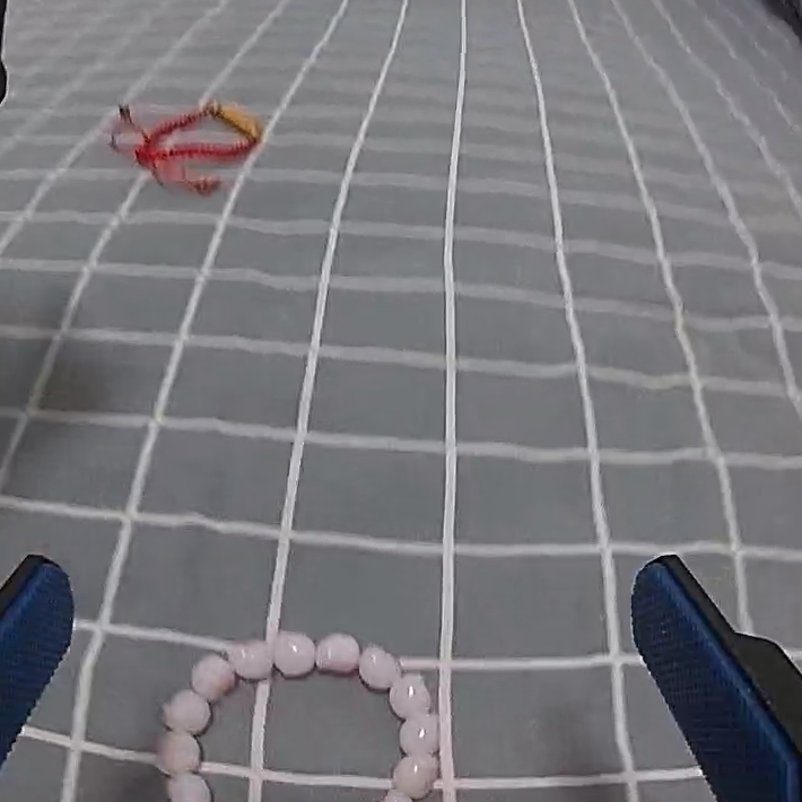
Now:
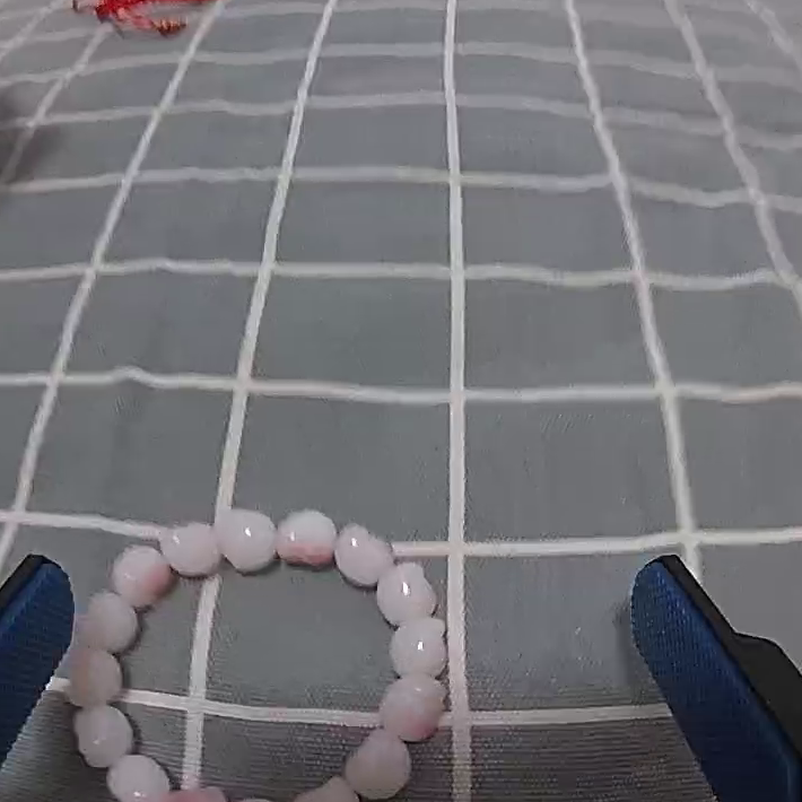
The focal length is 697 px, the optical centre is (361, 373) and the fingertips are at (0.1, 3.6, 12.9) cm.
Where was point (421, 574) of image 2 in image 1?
[422, 682]
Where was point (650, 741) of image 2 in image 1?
[588, 801]
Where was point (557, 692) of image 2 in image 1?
[521, 766]
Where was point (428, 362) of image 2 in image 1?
[428, 521]
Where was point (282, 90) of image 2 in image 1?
[308, 265]
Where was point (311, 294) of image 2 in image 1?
[337, 461]
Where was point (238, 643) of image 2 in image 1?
[286, 729]
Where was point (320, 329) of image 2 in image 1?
[345, 491]
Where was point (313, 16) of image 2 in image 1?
[332, 186]
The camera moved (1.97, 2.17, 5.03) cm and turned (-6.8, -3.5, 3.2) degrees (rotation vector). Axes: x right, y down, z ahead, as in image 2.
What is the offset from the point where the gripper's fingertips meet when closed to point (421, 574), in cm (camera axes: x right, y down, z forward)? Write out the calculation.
Same point in image 1: (422, 682)
Lens distortion: too large to triangulate
Depth by eye: about 13.0 cm
Right of the camera: about 1.2 cm
Down from the camera: about 3.9 cm
Offset = (right, down, depth) - fingertips = (1.2, 3.9, 13.0) - (0.1, 3.6, 12.9) = (1.1, 0.3, 0.1) cm
Between the fingers? yes
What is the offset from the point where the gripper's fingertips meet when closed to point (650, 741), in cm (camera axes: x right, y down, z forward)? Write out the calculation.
Same point in image 1: (588, 801)
Lens distortion: too large to triangulate
Depth by eye: about 10.9 cm
Right of the camera: about 5.4 cm
Down from the camera: about 6.9 cm
Offset = (right, down, depth) - fingertips = (5.4, 6.9, 10.9) - (0.1, 3.6, 12.9) = (5.3, 3.3, -2.0) cm
Between the fingers? no
